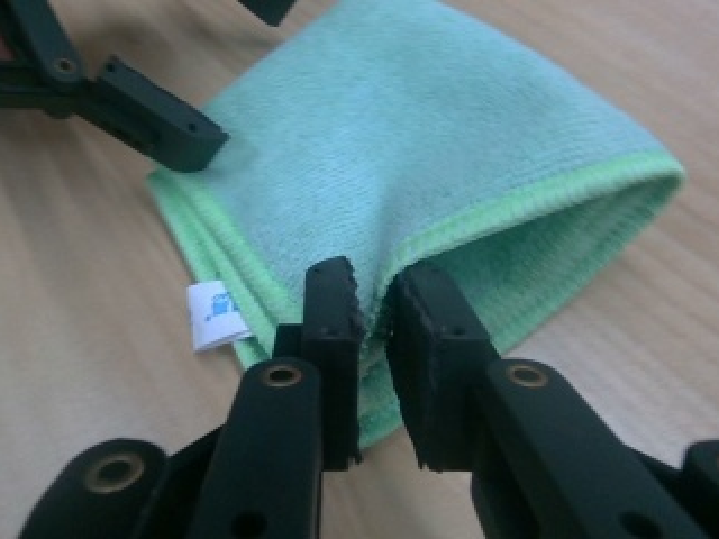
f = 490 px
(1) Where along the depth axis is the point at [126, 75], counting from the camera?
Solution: roughly 13.9 centimetres
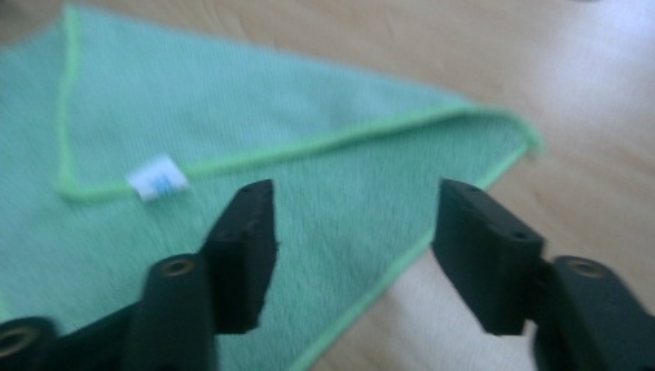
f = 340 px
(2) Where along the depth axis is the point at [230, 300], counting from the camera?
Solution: roughly 7.2 centimetres
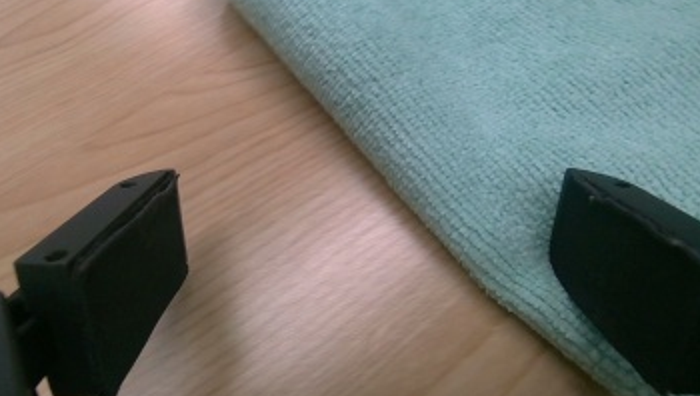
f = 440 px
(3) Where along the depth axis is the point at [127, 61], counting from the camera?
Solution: roughly 13.1 centimetres
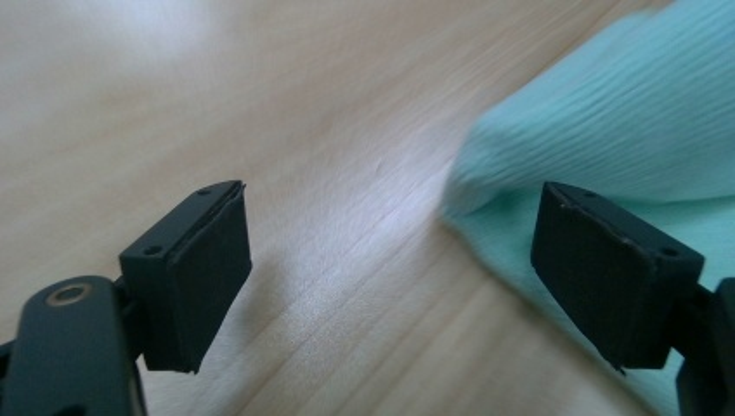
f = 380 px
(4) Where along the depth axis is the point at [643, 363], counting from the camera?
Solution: roughly 7.0 centimetres
